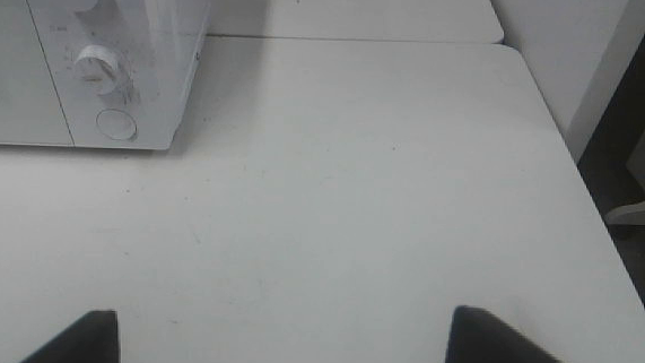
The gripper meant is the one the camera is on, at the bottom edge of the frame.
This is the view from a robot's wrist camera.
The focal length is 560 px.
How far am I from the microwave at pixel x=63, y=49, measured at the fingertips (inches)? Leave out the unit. 16.6
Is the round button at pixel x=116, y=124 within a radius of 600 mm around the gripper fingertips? yes
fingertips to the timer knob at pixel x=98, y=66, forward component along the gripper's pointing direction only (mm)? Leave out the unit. 370
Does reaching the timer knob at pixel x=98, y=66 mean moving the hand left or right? left
